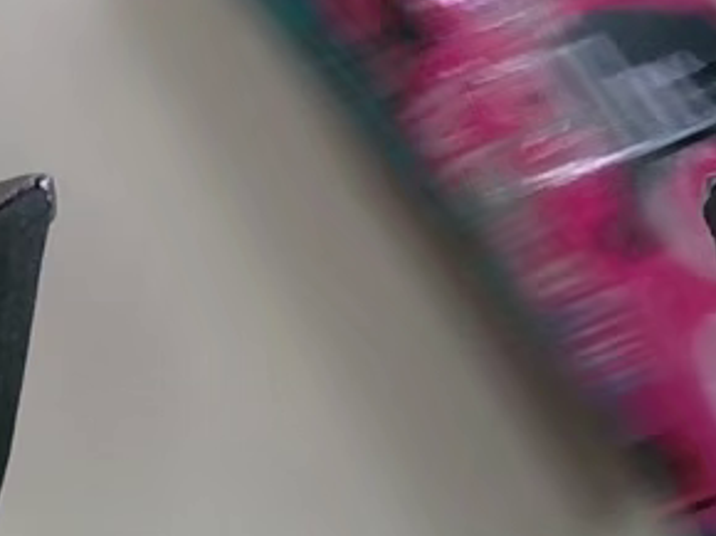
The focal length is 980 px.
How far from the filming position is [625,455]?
279 millimetres

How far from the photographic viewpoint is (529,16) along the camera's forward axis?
0.933 feet

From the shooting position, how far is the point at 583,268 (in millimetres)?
258

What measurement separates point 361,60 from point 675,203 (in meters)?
0.10

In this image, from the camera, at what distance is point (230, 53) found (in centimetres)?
27.3

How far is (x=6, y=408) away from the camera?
9.0cm

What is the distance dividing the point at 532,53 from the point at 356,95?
0.169 ft

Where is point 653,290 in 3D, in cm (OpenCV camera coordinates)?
(7.7, 0.5, 26.1)

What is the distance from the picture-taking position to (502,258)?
0.891 ft

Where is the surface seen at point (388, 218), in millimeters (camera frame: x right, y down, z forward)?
(8, -14, 275)

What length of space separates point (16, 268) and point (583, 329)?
0.641 ft

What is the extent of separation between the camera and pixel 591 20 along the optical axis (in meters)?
0.30

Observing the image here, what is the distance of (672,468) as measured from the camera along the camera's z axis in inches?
10.08

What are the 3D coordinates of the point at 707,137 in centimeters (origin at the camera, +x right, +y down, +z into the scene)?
(10.7, -4.1, 30.3)

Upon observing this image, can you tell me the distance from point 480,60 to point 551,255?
0.06 m

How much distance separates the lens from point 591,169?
0.27 meters
